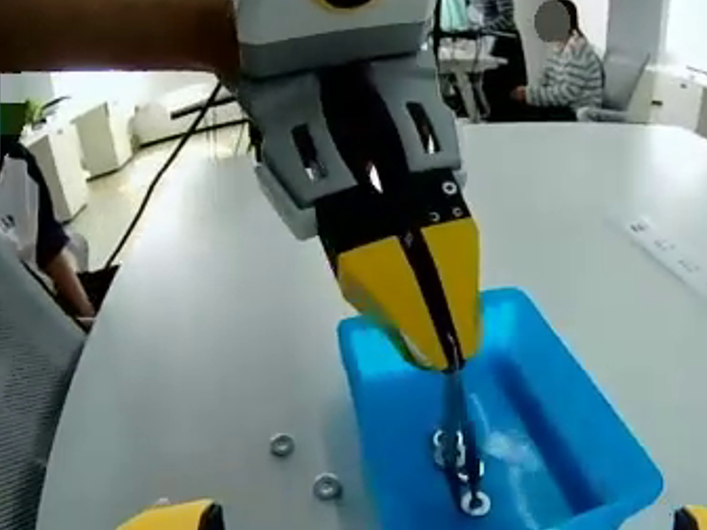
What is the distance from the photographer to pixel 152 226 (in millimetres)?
577

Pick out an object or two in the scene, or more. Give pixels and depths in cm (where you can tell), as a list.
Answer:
- washers (478, 505): 19.9 cm
- container (546, 409): 23.8 cm
- tweezers (453, 409)

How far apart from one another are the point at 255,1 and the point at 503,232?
1.239 ft

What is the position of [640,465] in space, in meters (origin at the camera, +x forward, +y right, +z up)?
(0.154, 0.126, -0.090)

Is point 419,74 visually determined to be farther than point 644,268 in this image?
No

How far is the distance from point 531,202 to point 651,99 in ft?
10.45

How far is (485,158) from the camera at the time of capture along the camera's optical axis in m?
0.66

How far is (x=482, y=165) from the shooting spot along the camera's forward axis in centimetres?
63.6

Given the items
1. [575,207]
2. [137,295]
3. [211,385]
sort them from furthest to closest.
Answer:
1. [575,207]
2. [137,295]
3. [211,385]

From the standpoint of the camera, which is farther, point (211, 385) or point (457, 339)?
point (211, 385)

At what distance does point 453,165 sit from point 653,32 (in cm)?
467.1

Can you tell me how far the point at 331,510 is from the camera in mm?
213

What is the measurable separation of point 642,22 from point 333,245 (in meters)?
4.61

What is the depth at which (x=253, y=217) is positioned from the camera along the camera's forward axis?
54.6cm

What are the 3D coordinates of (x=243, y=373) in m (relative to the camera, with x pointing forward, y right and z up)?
(0.315, -0.083, -0.077)

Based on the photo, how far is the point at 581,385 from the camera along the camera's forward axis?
20.4cm

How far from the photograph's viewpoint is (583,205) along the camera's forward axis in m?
0.49

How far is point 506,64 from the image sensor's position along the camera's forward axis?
2147 millimetres
